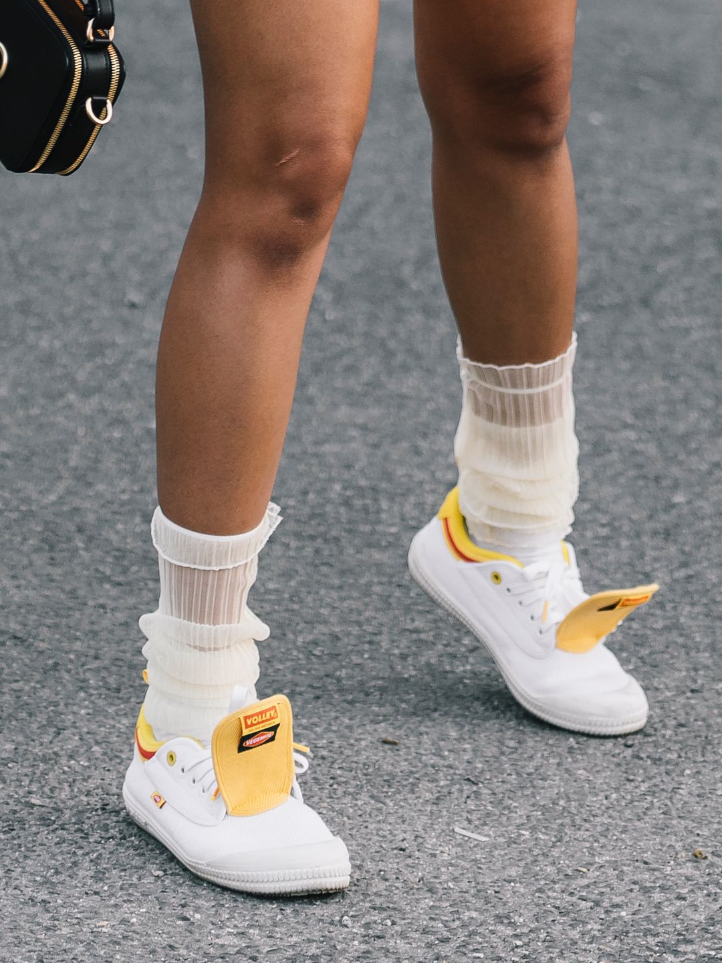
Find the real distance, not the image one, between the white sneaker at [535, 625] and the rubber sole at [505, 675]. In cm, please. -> ~5 centimeters
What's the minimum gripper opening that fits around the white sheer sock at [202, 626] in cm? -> ~10 centimeters
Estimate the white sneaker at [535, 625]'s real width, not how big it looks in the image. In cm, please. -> ~11 centimeters
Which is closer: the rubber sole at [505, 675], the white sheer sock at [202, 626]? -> the white sheer sock
